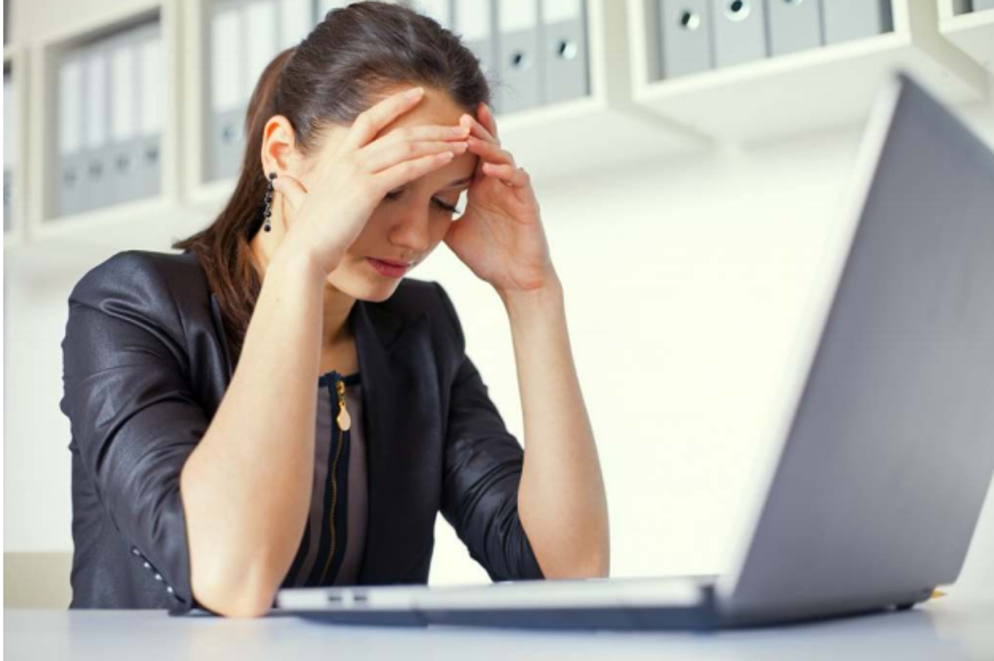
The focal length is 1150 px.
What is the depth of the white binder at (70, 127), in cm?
255.9
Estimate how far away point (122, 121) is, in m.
2.480
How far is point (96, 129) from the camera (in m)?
2.520
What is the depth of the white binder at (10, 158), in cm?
275.0
